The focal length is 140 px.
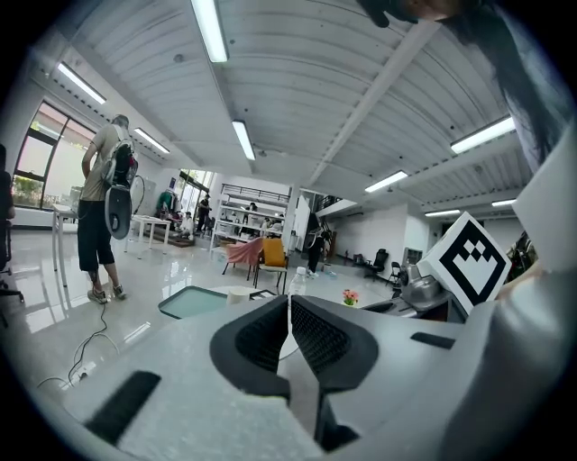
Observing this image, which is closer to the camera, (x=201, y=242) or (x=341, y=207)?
(x=201, y=242)

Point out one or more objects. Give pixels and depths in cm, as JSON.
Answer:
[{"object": "cup", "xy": [238, 293], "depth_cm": 43.6}]

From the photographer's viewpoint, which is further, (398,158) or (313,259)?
(313,259)

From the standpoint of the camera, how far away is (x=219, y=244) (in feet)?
12.462

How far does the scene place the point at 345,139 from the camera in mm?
1869

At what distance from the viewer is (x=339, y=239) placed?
680.5cm

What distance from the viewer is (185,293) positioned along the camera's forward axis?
47.8cm

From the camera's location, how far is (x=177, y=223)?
4.093 m

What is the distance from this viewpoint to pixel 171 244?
10.807 ft

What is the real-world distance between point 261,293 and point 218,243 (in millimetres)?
3689

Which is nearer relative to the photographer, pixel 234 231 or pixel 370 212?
pixel 234 231

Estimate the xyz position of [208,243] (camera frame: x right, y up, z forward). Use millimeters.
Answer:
(-2511, -439, 3920)

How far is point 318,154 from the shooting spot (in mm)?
2750

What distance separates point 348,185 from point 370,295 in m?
3.122

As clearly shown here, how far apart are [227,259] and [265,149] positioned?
2480 millimetres

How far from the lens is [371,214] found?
5.168 meters

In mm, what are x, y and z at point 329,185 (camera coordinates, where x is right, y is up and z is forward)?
(1339, 1440, 4270)

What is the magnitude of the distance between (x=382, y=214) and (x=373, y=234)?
0.853 metres
